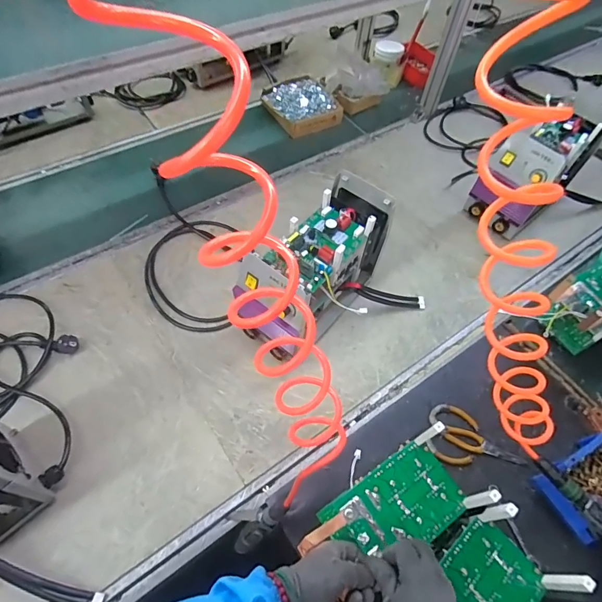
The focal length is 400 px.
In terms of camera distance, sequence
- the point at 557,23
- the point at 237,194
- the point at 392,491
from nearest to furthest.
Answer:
the point at 392,491 → the point at 237,194 → the point at 557,23

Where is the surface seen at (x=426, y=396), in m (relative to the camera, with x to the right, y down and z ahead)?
(0.244, 0.186, 0.778)

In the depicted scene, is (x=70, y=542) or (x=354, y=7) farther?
(x=354, y=7)

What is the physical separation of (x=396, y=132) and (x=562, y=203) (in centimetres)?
50.7

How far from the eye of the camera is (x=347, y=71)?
1.172 meters

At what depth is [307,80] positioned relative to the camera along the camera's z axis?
1265mm

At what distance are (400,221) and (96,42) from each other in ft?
2.520

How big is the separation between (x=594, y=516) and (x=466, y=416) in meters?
0.227

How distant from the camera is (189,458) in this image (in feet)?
2.319

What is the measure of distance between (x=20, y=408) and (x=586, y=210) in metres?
1.418

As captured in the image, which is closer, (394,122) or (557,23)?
(394,122)

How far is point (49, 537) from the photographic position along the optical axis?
62.3cm

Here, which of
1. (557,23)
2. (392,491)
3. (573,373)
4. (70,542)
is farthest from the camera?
(557,23)

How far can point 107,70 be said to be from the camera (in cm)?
66.5

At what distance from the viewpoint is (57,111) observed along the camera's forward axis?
1089mm

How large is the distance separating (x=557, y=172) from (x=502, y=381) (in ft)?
1.859

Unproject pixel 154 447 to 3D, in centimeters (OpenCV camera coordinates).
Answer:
(-26.0, 26.0, 71.0)

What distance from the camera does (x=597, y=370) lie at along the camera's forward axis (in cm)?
80.8

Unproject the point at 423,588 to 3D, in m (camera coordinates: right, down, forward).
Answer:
(0.135, 0.316, 0.441)

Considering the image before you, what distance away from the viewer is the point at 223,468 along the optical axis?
700 mm

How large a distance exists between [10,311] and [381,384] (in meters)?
0.770

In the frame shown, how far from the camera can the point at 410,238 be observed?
1.005m

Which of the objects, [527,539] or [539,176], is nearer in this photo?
[527,539]
